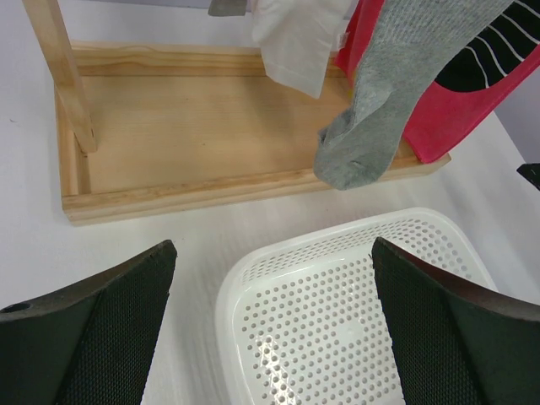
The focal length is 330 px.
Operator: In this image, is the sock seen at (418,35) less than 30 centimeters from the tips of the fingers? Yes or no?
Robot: yes
